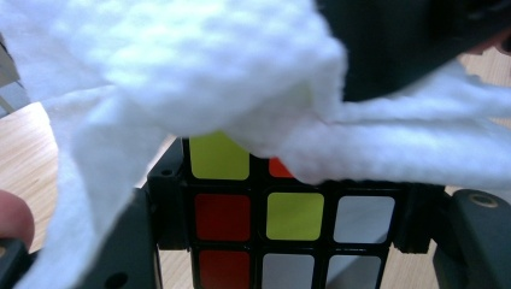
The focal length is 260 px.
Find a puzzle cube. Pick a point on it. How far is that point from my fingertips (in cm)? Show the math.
Where the fingertips would meet: at (279, 159), depth ~ 11.2 cm
Puzzle cube: at (274, 223), depth ~ 7.8 cm
Forward = object depth - fingertip depth = 7.8 - 11.2 = -3.4 cm
Right of the fingertips ~ -0.5 cm
Down from the fingertips ~ 1.7 cm
Total distance = sqrt(forward**2 + right**2 + down**2) = sqrt((-3.4)**2 + (-0.5)**2 + 1.7**2) = 3.8 cm
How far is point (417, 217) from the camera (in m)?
0.076
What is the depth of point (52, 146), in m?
0.322
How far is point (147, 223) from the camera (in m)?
0.064
